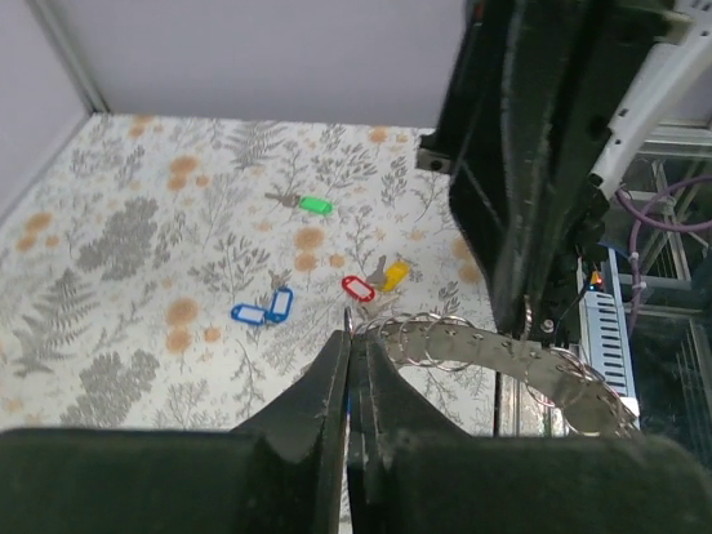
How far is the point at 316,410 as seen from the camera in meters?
0.09

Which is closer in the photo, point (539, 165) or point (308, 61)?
point (539, 165)

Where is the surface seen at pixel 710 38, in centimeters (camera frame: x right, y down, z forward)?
(29.8, -19.3, 42.0)

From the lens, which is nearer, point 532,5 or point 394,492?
point 394,492

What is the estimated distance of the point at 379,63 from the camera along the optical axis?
76.5cm

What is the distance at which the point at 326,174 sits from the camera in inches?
28.78

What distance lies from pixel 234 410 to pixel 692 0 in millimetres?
567

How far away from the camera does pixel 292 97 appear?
0.84 m

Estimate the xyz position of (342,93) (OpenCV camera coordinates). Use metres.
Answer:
(-0.022, -0.280, 0.816)

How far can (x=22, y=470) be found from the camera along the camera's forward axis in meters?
0.03

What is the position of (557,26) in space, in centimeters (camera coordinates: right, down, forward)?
(6.9, -8.2, 17.1)

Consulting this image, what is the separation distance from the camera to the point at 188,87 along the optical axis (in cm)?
86.5

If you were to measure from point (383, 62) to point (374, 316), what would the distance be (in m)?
0.41

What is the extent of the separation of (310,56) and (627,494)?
82.3cm

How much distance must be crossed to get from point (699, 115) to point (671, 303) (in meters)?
0.47

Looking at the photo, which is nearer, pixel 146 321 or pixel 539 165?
pixel 539 165

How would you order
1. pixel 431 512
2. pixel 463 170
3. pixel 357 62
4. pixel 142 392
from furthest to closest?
pixel 357 62 → pixel 142 392 → pixel 463 170 → pixel 431 512

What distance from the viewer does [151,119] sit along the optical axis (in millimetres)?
865

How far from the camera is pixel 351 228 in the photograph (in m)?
0.66

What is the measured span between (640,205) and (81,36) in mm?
898

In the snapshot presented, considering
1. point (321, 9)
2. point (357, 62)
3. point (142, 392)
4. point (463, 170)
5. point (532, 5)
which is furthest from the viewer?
point (357, 62)

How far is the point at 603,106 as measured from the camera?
18.0 centimetres

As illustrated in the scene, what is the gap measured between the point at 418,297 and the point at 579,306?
17.9 centimetres
